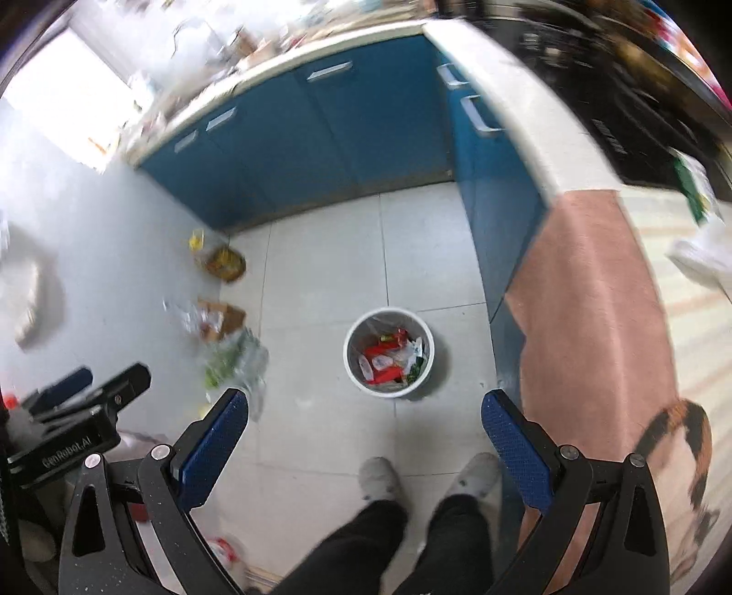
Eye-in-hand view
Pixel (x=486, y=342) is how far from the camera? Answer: ~90.9 centimetres
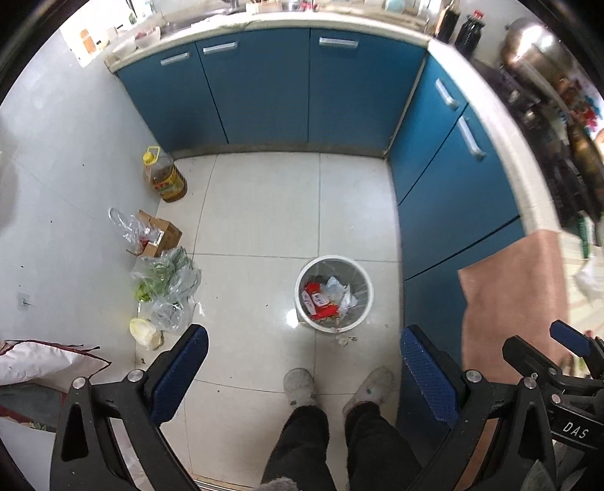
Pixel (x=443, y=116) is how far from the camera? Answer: ~53.7 centimetres
